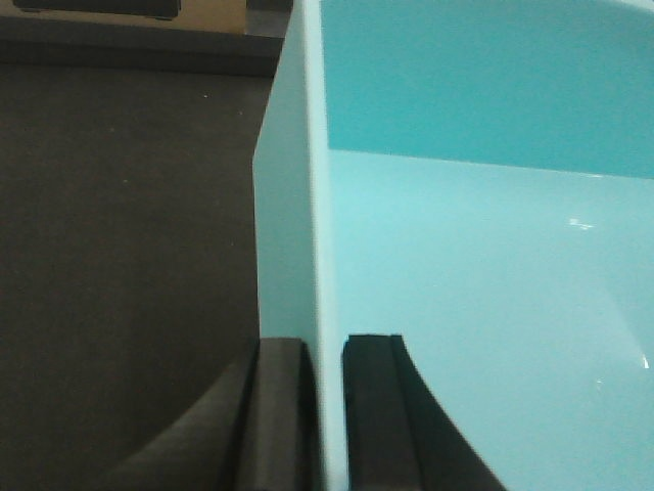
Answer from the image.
1. Seen from the camera, which is farther off, the spot at pixel (302, 24) or the spot at pixel (102, 69)?
spot at pixel (102, 69)
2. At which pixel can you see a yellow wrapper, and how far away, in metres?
Yellow wrapper not visible
